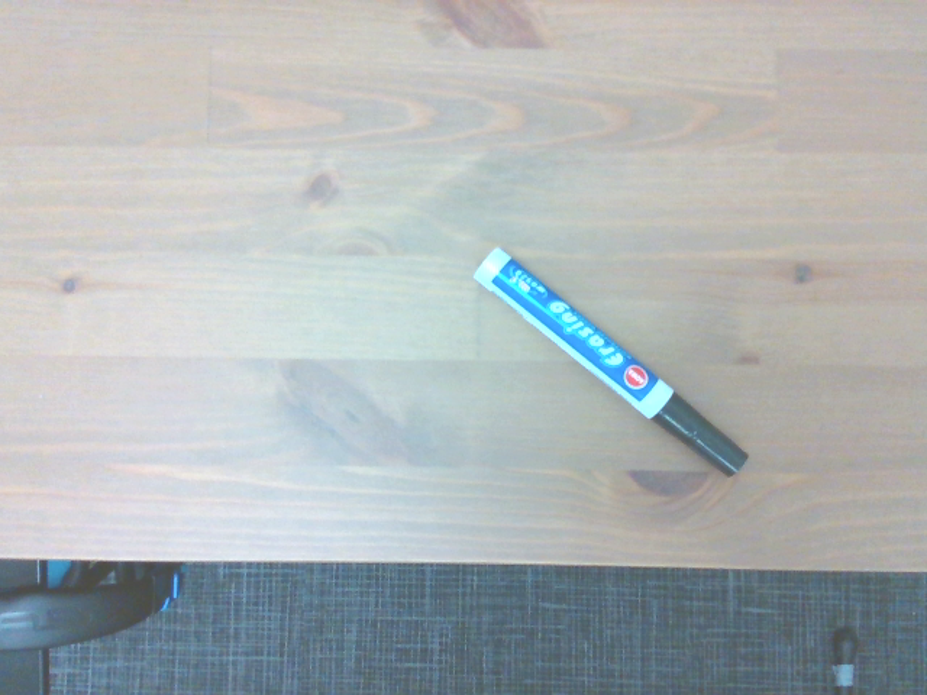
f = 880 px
Prompt: Width of the marker at <503, 275> greater than 0.031 m? (Y/N)
Response: N

Prompt: Distance of the blue label from the lens, in m? Number only.
Response: 0.36

Prompt: Looking at this picture, how long is the marker at <503, 275>, in m? Number only.
Response: 0.13

Prompt: Distance, the marker at <503, 275> to the blue label at <568, 325>, in m? Number only.
Response: 0.03

